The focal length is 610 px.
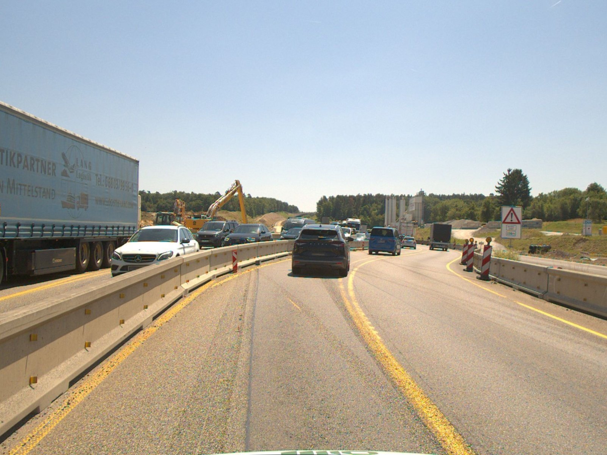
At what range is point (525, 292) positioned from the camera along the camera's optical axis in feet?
56.6

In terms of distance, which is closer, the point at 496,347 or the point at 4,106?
the point at 496,347

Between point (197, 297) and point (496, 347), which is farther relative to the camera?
point (197, 297)

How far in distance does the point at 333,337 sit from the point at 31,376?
456 cm

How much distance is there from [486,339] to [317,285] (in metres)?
7.78

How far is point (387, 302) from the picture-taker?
1289 cm

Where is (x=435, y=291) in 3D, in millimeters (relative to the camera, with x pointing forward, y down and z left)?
(16148, 1603, -3463)

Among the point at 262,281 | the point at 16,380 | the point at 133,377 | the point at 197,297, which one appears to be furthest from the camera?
the point at 262,281

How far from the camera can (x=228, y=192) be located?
77.6m

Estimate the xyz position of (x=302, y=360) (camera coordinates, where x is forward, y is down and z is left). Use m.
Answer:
(6.96, 1.44, 0.02)

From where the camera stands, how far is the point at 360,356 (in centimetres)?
724

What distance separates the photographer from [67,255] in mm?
17158

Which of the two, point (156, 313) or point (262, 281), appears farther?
point (262, 281)

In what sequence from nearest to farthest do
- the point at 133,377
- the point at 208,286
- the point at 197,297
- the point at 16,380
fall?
1. the point at 16,380
2. the point at 133,377
3. the point at 197,297
4. the point at 208,286

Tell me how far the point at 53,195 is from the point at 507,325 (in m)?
12.0

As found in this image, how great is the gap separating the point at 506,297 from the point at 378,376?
10.2 m

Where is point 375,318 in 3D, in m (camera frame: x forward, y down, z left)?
(10.43, 1.47, -1.22)

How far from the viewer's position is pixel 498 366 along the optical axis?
281 inches

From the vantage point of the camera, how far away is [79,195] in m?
18.2

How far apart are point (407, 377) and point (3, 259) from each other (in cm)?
1101

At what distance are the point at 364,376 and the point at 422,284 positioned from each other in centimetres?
1216

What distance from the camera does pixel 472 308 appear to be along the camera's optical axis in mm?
12702

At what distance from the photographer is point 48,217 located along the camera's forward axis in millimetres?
15975
